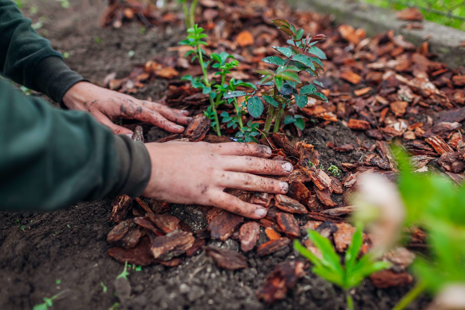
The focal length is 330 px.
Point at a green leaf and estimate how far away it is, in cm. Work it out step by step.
Position in the image: (326, 251)
Opposite edges: (309, 230), (341, 273)
Apparent size = sqrt((341 - 309)^2 + (273 - 230)^2) = 54 px
Actual size ≈ 5.2 cm
Distance = focal length * actual size / apparent size = 330 * 5.2 / 54 = 31.8 cm
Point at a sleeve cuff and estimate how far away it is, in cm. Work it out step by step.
Position in the image: (131, 166)
Opposite edges: (128, 136), (134, 197)
Apparent size = sqrt((134 - 128)^2 + (197 - 136)^2) = 61 px
Actual size ≈ 6.4 cm
Distance = focal length * actual size / apparent size = 330 * 6.4 / 61 = 34.6 cm
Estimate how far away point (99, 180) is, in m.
0.32
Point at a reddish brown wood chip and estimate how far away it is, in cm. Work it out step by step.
Position in the image: (134, 253)
Opposite edges: (109, 254), (151, 252)
Apparent size = sqrt((151 - 109)^2 + (254 - 252)^2) = 42 px
Actual size ≈ 5.1 cm
Distance = focal length * actual size / apparent size = 330 * 5.1 / 42 = 40.1 cm
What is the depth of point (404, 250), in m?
0.35
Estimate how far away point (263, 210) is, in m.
0.40
